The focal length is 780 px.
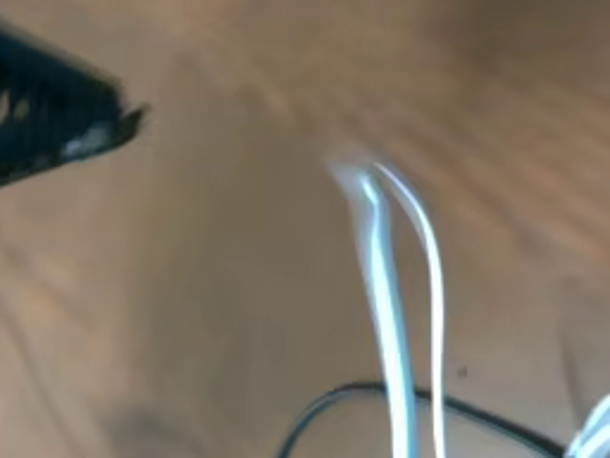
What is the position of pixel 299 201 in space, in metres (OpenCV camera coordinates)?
(-0.002, -0.014, 0.428)

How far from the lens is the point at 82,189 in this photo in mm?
578

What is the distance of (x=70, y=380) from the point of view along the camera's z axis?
1.732 ft

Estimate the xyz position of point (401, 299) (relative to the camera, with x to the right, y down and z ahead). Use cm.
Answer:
(4.7, 3.4, 36.6)

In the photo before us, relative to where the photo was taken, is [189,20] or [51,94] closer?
[51,94]

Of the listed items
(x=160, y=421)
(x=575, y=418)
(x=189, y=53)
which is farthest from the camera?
(x=189, y=53)

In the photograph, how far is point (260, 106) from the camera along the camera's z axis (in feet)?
1.542

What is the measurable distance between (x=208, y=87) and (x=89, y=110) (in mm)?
292

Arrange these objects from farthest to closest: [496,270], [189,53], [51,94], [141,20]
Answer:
[141,20], [189,53], [496,270], [51,94]

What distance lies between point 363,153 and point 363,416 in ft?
0.443

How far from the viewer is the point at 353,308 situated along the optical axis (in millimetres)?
384

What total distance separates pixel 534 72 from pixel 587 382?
0.470 ft

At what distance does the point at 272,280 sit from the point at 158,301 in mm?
96

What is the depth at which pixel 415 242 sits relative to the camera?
1.211ft

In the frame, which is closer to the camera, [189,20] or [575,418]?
[575,418]

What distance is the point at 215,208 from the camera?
0.473 m

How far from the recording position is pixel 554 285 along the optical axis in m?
0.316

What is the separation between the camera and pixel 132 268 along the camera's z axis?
20.19 inches

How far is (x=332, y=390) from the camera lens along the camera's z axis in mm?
379

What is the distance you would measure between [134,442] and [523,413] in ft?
0.837

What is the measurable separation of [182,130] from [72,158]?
0.976ft

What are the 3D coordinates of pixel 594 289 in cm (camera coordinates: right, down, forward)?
(11.8, 2.5, 30.3)

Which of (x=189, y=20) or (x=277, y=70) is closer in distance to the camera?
(x=277, y=70)
